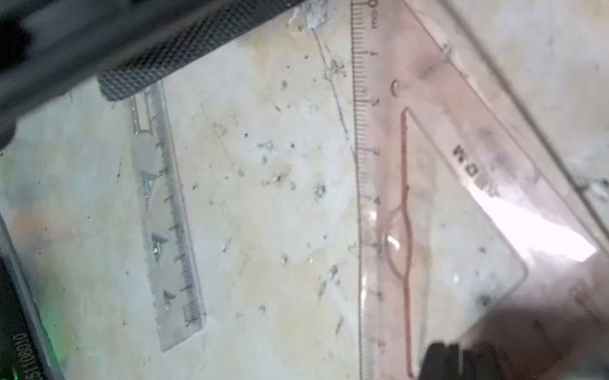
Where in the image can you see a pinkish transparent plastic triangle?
(461, 192)

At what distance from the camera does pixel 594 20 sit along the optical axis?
73 millimetres

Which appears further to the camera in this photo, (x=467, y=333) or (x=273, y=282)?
(x=273, y=282)

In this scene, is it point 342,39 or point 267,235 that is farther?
point 267,235

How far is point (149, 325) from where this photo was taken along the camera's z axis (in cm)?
22.6

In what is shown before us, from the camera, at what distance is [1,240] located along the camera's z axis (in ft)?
1.308

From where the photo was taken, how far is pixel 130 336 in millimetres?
242

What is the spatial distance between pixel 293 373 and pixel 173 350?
7.1 centimetres

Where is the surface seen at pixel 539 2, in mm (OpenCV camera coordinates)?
(42, -31, 81)

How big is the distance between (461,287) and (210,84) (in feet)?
0.362

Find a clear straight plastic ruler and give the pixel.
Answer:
(166,222)

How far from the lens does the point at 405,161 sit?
112 mm

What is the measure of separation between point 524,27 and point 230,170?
10.8cm

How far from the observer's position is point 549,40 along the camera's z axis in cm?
8.0

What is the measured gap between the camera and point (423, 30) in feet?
0.339

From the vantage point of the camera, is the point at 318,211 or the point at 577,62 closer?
the point at 577,62

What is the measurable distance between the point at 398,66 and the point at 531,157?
38 mm

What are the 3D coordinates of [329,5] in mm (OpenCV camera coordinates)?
(6, -44, 128)

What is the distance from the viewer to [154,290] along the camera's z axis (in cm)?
21.9
